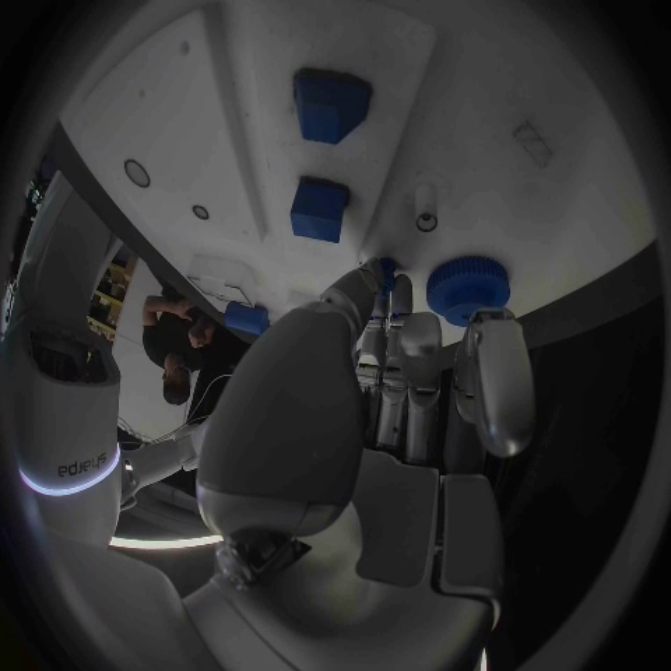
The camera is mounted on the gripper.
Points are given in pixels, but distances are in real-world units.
the spot at pixel (228, 250) ↔ the spot at pixel (505, 301) distance ... 22.5 cm
the spot at pixel (505, 301) z-depth ... 10.3 cm
depth reading for the spot at pixel (340, 256) ... 12.1 cm
the spot at pixel (228, 250) camera range ... 14.7 cm
camera depth of the spot at pixel (298, 249) ... 12.0 cm
camera-nearest of the spot at pixel (264, 235) and the spot at pixel (431, 164) ... the spot at pixel (431, 164)
